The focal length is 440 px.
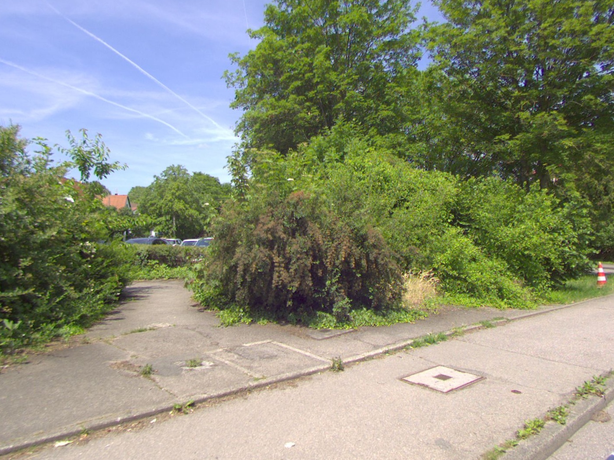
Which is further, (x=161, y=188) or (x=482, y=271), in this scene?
(x=161, y=188)

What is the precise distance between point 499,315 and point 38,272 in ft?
23.7

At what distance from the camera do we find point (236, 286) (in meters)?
6.51

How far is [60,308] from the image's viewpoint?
19.4ft

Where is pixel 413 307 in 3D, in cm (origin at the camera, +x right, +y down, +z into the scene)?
(181, 129, 765)

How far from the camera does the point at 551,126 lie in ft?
53.5

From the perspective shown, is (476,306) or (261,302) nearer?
(261,302)

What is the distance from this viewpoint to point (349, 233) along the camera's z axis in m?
6.49

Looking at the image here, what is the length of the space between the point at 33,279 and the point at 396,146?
1641 cm

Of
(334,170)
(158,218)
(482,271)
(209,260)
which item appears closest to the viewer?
(209,260)

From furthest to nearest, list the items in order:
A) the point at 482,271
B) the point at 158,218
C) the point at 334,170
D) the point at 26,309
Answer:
1. the point at 158,218
2. the point at 334,170
3. the point at 482,271
4. the point at 26,309

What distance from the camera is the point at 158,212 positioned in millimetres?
72656

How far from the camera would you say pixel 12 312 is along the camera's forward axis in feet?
17.6

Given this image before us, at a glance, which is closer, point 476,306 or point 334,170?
point 476,306

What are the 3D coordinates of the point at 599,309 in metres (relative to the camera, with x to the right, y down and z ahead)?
(5.75, 1.51, 9.05)

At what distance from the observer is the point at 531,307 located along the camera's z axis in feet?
29.0

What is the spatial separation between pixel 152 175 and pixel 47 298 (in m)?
73.8

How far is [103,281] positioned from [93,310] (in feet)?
5.10

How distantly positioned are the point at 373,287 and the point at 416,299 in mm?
1620

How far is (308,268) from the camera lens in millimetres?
6405

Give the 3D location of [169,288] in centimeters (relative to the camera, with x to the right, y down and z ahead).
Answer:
(-363, 148, 1126)

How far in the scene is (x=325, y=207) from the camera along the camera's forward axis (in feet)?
24.1

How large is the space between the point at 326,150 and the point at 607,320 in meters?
10.5
